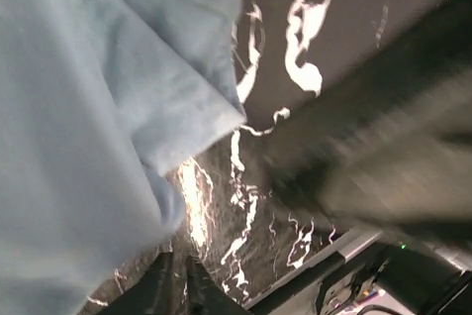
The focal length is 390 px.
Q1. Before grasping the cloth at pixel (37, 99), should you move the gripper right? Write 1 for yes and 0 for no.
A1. 0

